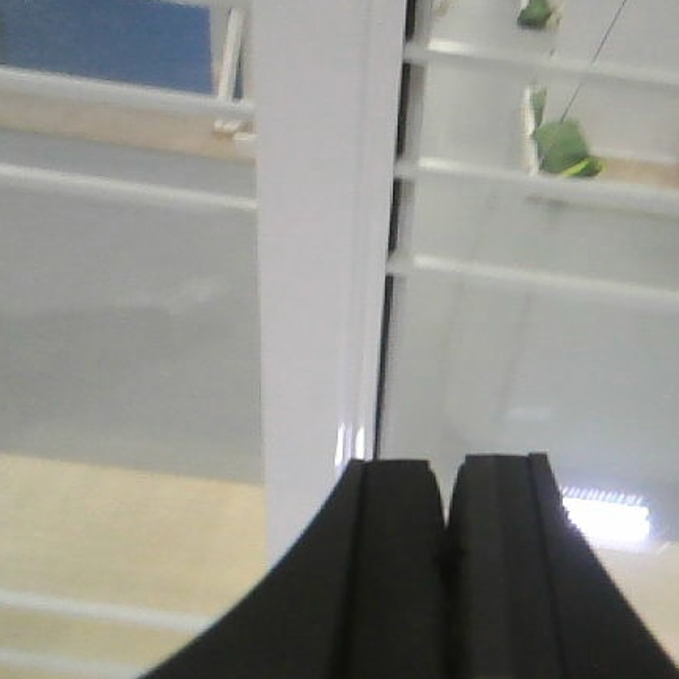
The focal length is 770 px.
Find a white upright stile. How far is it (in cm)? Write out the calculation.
Pixel: (322, 252)
Opposite edges: (258, 266), (384, 266)
Span in the image = 384 − 258 = 126 px
Physical span ≈ 7.8 cm
Distance from the camera = focal length × physical span / span in the image = 770 × 7.8 / 126 = 47.7 cm
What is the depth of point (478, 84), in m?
0.418
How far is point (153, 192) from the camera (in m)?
0.498
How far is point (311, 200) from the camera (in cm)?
45.9
